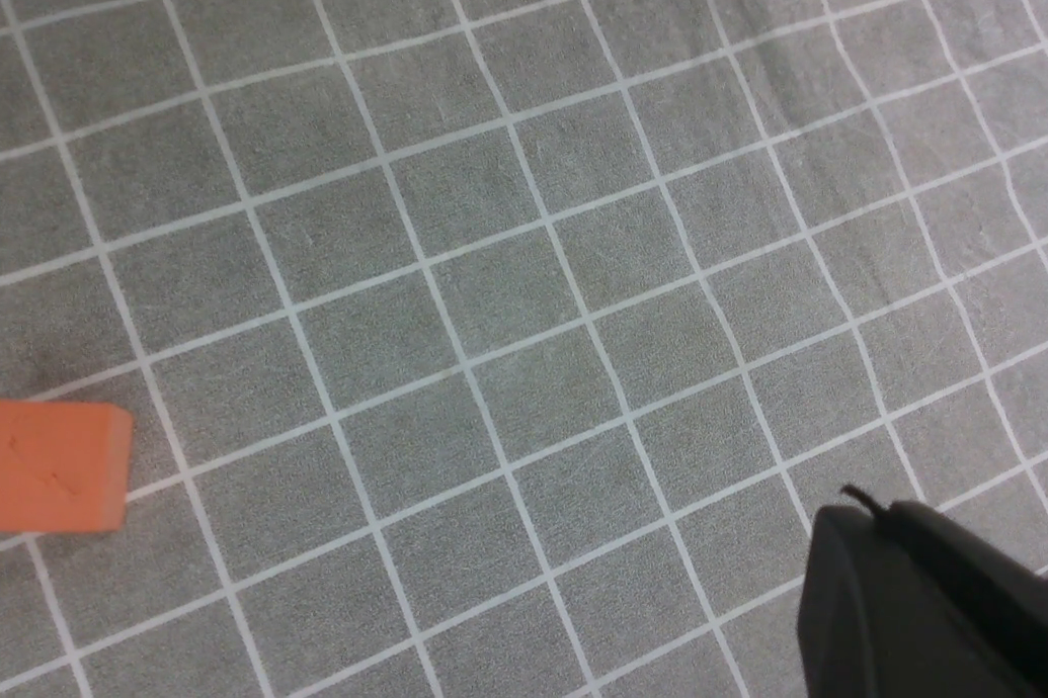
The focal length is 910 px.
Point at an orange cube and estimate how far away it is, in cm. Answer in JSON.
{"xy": [50, 446], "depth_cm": 25.6}
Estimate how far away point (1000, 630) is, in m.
0.089
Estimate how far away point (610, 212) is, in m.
0.340
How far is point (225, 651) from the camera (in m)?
0.287
